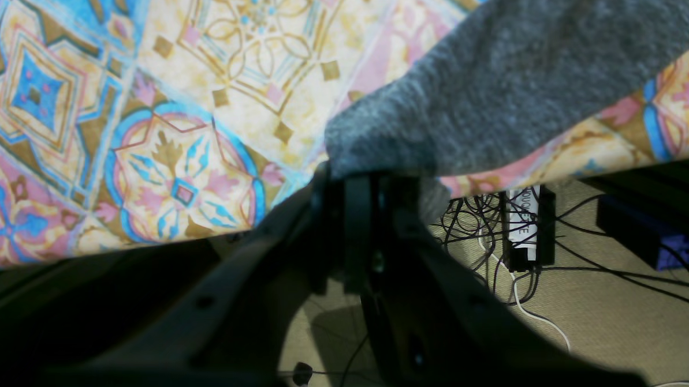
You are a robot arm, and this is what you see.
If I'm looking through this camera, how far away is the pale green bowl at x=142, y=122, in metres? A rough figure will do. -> Pale green bowl not found
